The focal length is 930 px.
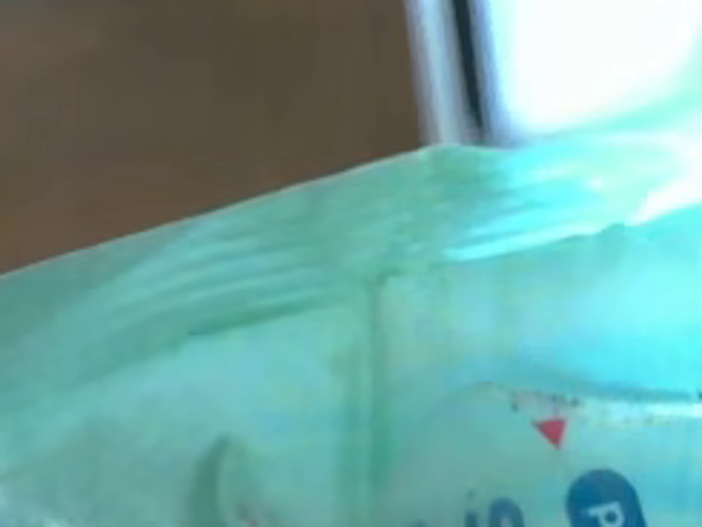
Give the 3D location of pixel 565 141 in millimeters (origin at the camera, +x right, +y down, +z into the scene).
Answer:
(40, -23, 169)

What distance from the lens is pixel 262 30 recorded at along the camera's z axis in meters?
0.294

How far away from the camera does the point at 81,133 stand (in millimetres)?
319

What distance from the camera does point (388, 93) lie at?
0.878 feet

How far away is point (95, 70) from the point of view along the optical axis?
0.322 m

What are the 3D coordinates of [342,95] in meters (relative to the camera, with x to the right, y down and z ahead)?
(-0.001, -0.048, 0.275)

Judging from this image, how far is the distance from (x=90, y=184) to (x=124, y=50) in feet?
0.146

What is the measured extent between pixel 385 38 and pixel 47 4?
0.129 meters

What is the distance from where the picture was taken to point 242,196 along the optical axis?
0.933 feet

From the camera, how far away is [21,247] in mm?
321

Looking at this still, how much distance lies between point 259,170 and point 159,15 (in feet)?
0.224

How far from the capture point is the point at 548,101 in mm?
169

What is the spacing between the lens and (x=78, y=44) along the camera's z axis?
1.075ft

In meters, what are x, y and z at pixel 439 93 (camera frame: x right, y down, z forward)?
(0.018, -0.033, 0.180)

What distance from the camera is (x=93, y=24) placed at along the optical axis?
12.86 inches
